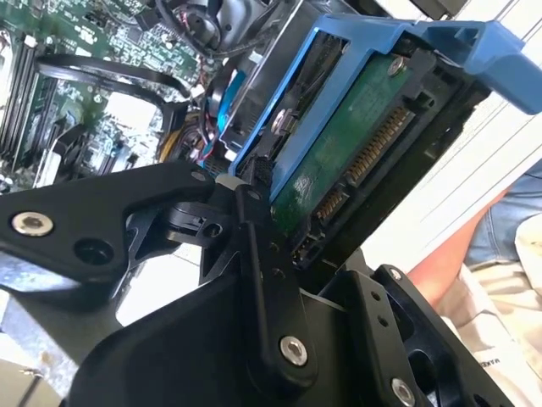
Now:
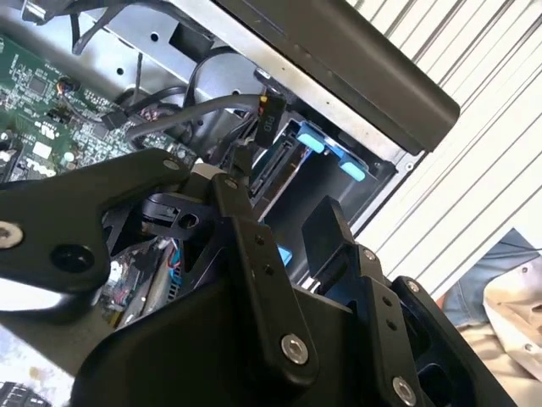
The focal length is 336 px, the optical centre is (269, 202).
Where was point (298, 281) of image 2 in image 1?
hidden
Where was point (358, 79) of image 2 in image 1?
out of view
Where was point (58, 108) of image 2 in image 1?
[95, 11]
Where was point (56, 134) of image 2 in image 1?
[94, 39]
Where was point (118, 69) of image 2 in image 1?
out of view
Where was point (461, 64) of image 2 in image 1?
out of view
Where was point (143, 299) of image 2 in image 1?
hidden
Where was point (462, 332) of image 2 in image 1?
[489, 269]
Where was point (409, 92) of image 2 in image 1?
out of view
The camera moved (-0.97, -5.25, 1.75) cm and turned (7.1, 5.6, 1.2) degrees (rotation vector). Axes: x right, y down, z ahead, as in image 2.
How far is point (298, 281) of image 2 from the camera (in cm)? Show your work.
Match in image 1: hidden, so can't triangulate
Depth by eye ≈ 22.8 cm
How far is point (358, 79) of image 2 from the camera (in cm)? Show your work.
Match in image 1: out of view, so can't triangulate
Depth by eye ≈ 16.6 cm
